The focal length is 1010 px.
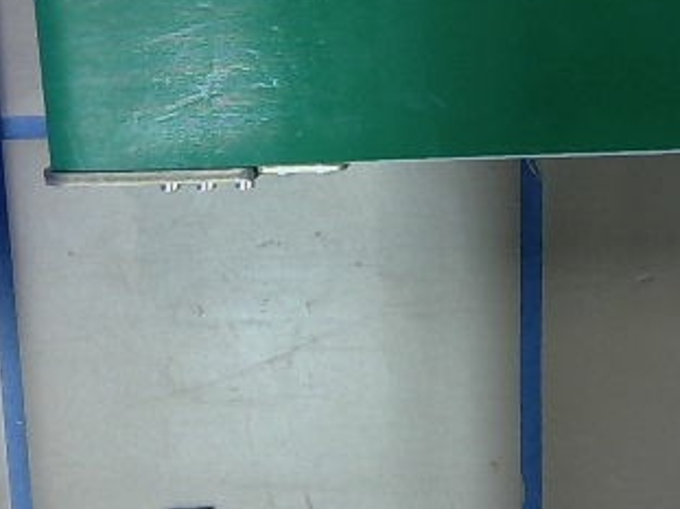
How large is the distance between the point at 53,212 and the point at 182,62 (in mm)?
128

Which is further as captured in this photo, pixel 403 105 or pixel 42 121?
pixel 42 121

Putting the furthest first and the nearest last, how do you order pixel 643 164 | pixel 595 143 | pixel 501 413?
pixel 501 413 > pixel 643 164 > pixel 595 143

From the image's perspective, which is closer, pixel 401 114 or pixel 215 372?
pixel 401 114

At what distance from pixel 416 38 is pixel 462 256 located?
12.4 cm

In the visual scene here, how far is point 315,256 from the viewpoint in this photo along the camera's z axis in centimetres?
46.6

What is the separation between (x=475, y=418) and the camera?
0.477 meters

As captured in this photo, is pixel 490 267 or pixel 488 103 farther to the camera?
pixel 490 267

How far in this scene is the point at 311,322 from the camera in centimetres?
47.4

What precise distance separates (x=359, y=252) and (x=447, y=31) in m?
0.130

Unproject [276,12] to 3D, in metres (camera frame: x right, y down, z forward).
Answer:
(-0.023, -0.089, 0.372)

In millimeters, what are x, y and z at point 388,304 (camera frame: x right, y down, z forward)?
(22, 23, 468)

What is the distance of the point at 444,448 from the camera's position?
482mm

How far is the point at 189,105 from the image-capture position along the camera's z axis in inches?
15.10

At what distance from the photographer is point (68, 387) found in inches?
19.49

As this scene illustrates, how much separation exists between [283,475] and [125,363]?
9.0 cm

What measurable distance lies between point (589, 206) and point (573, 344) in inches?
2.56

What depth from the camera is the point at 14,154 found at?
470 millimetres

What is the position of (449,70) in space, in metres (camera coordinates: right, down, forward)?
(0.040, -0.068, 0.369)

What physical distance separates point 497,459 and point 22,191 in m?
0.249

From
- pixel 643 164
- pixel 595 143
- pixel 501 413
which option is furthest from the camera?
pixel 501 413

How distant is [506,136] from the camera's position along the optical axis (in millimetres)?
372

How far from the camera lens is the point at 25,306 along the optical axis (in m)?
0.487
